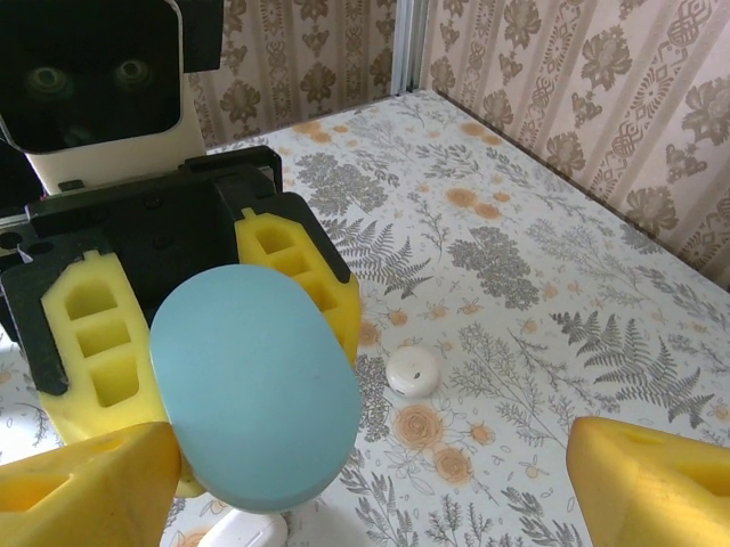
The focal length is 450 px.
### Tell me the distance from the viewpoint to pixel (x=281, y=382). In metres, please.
0.095 metres.

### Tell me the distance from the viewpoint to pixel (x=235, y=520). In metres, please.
0.315 metres.

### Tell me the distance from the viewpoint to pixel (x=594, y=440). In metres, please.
0.084 metres.

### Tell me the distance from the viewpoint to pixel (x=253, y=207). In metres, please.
0.142 metres.

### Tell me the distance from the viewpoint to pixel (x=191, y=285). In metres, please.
0.108 metres.

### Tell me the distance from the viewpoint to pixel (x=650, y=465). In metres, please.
0.069 metres.

